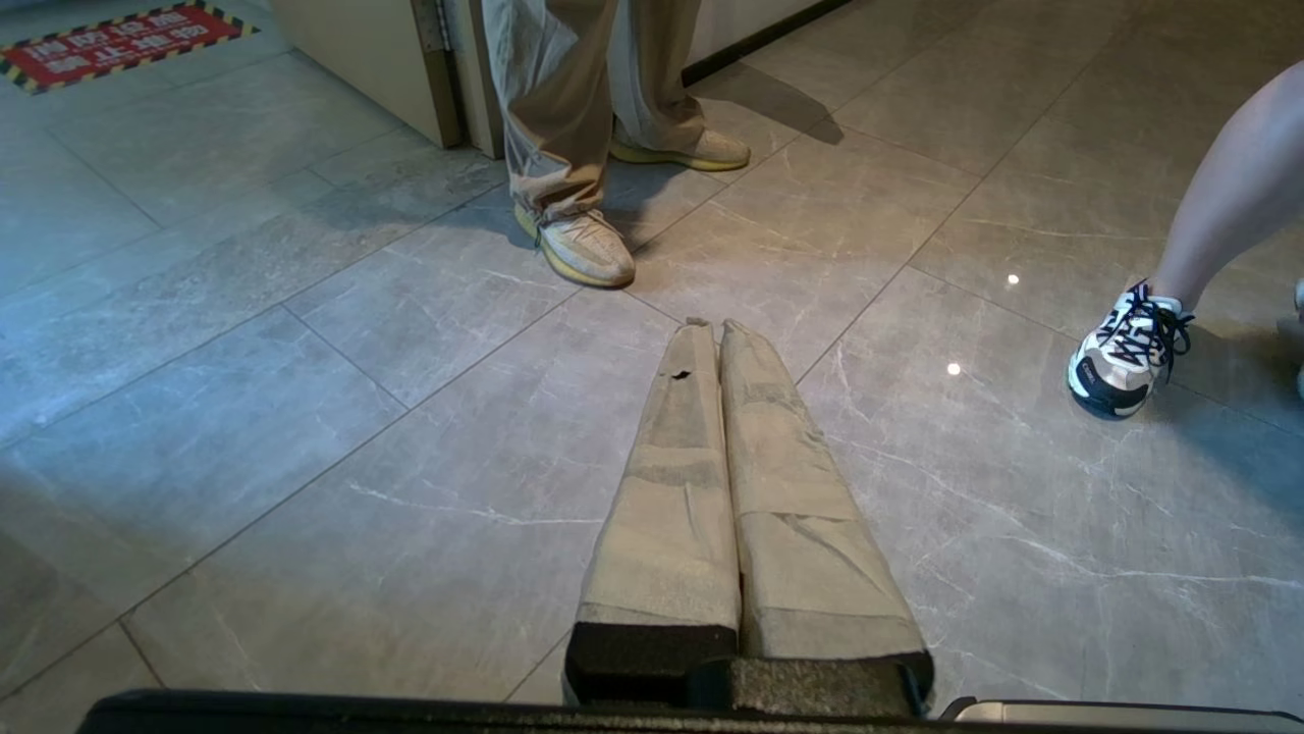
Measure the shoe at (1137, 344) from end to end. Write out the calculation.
Real size: about 20.5 cm
Opposite edges: (1084, 407), (1175, 300)
Size in the image = sqrt((1175 - 1084)^2 + (407 - 300)^2) = 140 px
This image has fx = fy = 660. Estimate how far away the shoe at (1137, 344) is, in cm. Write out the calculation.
Distance from the camera = focal length * real size / size in the image = 660 * 20.5 / 140 = 96.6 cm
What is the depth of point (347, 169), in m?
1.446
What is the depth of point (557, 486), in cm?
89.4
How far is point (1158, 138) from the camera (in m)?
1.634
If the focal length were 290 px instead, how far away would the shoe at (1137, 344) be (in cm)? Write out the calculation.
Distance from the camera = focal length * real size / size in the image = 290 * 20.5 / 140 = 42.5 cm
